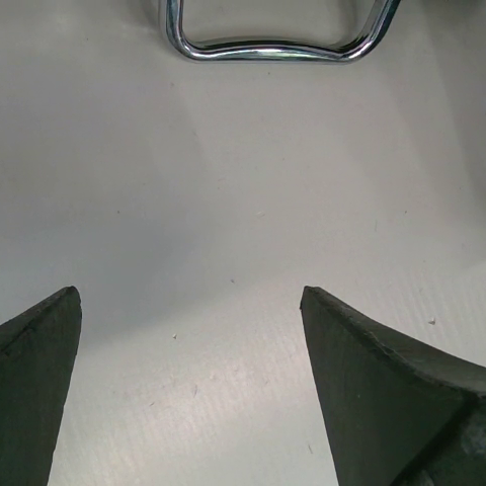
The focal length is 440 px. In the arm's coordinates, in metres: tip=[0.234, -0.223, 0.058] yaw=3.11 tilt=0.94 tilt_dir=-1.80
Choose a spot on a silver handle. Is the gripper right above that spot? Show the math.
Silver handle: at (239, 50)
Where the gripper would land: (161, 286)
Error right in the image ≈ 0.036 m
Error up in the image ≈ 0.112 m
Image right, in the arm's axes = (cos(yaw), sin(yaw)) = (cos(3.11), sin(3.11)) = (-1.000, 0.032)
Image up, in the arm's axes = (-sin(yaw), cos(yaw)) = (-0.032, -1.000)
Move = error right × image right + error up × image up = 0.036 × (-1.000, 0.032) + 0.112 × (-0.032, -1.000) = (-0.040, -0.111) m
Target = tip + move = (0.234, -0.223) + (-0.040, -0.111) = (0.194, -0.334) m
Length of the move = √((-0.040)² + (-0.111)²) = 0.118 m
Lined up (within 0.02 m)? 0.118 ≥ 0.02, so no
